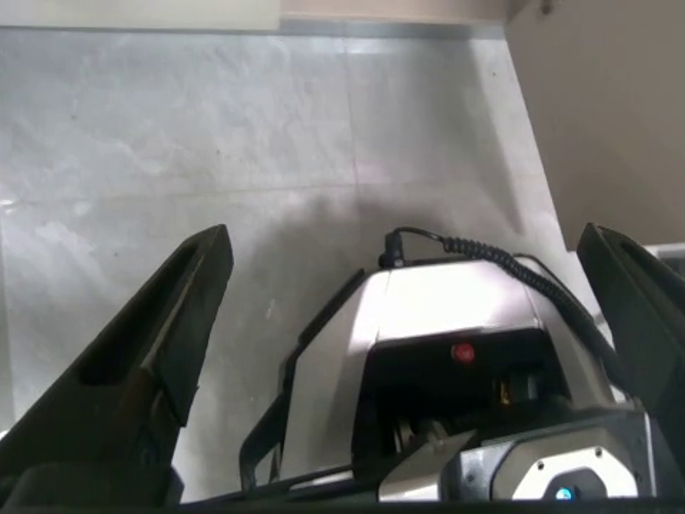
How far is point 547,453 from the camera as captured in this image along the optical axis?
1.329ft

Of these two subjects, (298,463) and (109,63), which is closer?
(298,463)

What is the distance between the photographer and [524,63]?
0.757 metres

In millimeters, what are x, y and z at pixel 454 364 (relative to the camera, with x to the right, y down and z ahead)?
(149, 143, 608)

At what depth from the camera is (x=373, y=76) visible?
85.7cm

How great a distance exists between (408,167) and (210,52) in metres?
0.396

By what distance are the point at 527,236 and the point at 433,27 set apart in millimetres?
425

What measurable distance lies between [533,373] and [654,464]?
207 millimetres

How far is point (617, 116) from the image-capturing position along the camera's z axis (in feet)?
1.968

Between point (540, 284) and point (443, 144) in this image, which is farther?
point (443, 144)

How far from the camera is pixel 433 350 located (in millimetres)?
603

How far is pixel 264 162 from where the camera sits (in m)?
0.819

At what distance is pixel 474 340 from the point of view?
611 mm

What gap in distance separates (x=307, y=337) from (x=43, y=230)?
1.562 ft

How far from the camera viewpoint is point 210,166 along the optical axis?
31.62 inches

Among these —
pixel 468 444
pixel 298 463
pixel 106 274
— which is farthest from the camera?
pixel 106 274

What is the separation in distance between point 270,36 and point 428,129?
0.326m

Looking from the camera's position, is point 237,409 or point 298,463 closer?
point 298,463

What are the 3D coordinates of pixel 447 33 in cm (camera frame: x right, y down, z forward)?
(19.0, -40.4, 83.3)

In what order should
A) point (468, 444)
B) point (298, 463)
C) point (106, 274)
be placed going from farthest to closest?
point (106, 274) > point (298, 463) > point (468, 444)

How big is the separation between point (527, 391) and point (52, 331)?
726 mm

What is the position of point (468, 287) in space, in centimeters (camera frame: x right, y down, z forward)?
(16.8, 4.1, 60.8)

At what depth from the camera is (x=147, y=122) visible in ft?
2.587
